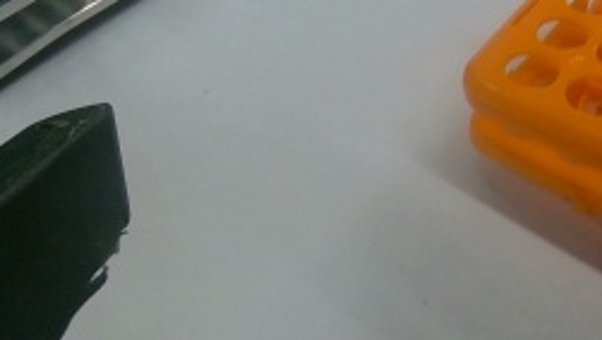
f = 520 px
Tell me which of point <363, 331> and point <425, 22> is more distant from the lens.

point <425, 22>

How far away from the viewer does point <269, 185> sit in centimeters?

22.7

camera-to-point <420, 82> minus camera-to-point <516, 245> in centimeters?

5.6

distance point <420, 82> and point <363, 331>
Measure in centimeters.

11.9

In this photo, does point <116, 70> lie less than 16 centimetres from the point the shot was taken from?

No

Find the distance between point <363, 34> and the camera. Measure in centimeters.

27.1

